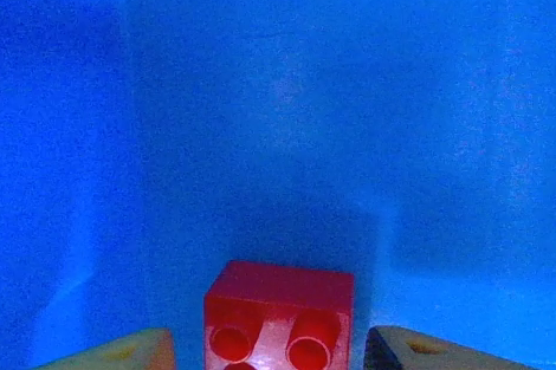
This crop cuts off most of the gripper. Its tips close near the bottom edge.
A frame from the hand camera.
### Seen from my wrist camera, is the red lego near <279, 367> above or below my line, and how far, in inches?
down: 0.2

